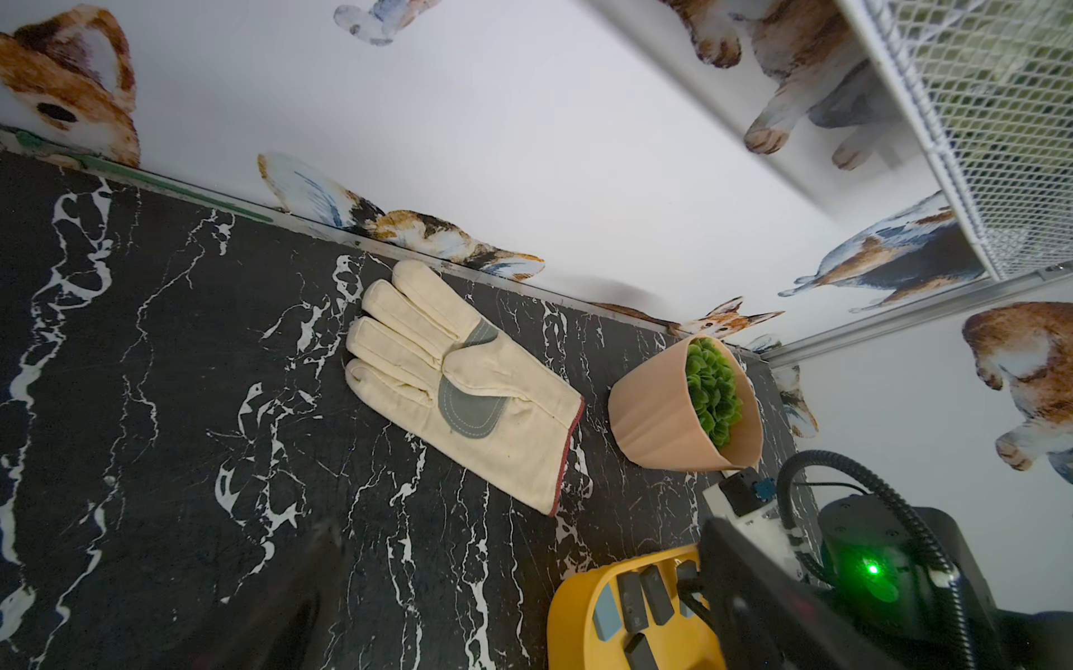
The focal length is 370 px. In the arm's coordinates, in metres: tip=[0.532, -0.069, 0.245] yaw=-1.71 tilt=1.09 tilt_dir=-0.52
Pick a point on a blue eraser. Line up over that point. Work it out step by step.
Blue eraser: pixel (605, 615)
Where the gripper would land: (334, 546)
Offset right in the image ≈ 0.242 m
Offset up in the image ≈ -0.053 m
Image right, in the arm's axes = (cos(yaw), sin(yaw)) = (cos(-1.71), sin(-1.71)) = (-0.139, -0.990)
Image up, in the arm's axes = (-sin(yaw), cos(yaw)) = (0.990, -0.139)
Move = offset right * image right + offset up * image up = 0.242 * (-0.139, -0.990) + (-0.053) * (0.990, -0.139) = (-0.086, -0.232) m
New position = tip + move = (0.532, -0.069) + (-0.086, -0.232) = (0.446, -0.301) m
Length of the move = sqrt((-0.086)^2 + (-0.232)^2) = 0.247 m
Lined up to begin with (within 0.02 m)? 0.247 >= 0.02, so no
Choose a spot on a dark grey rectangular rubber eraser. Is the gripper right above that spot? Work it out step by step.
Dark grey rectangular rubber eraser: pixel (631, 596)
Where the gripper would land: (334, 546)
Offset right in the image ≈ 0.280 m
Offset up in the image ≈ -0.041 m
Image right, in the arm's axes = (cos(yaw), sin(yaw)) = (cos(-1.71), sin(-1.71)) = (-0.139, -0.990)
Image up, in the arm's axes = (-sin(yaw), cos(yaw)) = (0.990, -0.139)
Move = offset right * image right + offset up * image up = 0.280 * (-0.139, -0.990) + (-0.041) * (0.990, -0.139) = (-0.080, -0.272) m
New position = tip + move = (0.532, -0.069) + (-0.080, -0.272) = (0.452, -0.341) m
Length of the move = sqrt((-0.080)^2 + (-0.272)^2) = 0.284 m
Lined up (within 0.02 m)? 0.284 >= 0.02, so no
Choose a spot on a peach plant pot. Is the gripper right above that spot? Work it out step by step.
Peach plant pot: pixel (661, 438)
Where the gripper would land: (334, 546)
Offset right in the image ≈ 0.272 m
Offset up in the image ≈ 0.089 m
Image right, in the arm's axes = (cos(yaw), sin(yaw)) = (cos(-1.71), sin(-1.71)) = (-0.139, -0.990)
Image up, in the arm's axes = (-sin(yaw), cos(yaw)) = (0.990, -0.139)
Move = offset right * image right + offset up * image up = 0.272 * (-0.139, -0.990) + 0.089 * (0.990, -0.139) = (0.050, -0.282) m
New position = tip + move = (0.532, -0.069) + (0.050, -0.282) = (0.582, -0.351) m
Length of the move = sqrt(0.050^2 + (-0.282)^2) = 0.286 m
Lined up (within 0.02 m)? 0.286 >= 0.02, so no
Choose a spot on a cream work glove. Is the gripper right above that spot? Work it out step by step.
Cream work glove: pixel (437, 371)
Where the gripper would land: (334, 546)
Offset right in the image ≈ 0.055 m
Offset up in the image ≈ 0.131 m
Image right, in the arm's axes = (cos(yaw), sin(yaw)) = (cos(-1.71), sin(-1.71)) = (-0.139, -0.990)
Image up, in the arm's axes = (-sin(yaw), cos(yaw)) = (0.990, -0.139)
Move = offset right * image right + offset up * image up = 0.055 * (-0.139, -0.990) + 0.131 * (0.990, -0.139) = (0.122, -0.073) m
New position = tip + move = (0.532, -0.069) + (0.122, -0.073) = (0.654, -0.142) m
Length of the move = sqrt(0.122^2 + (-0.073)^2) = 0.142 m
Lined up (within 0.02 m)? 0.142 >= 0.02, so no
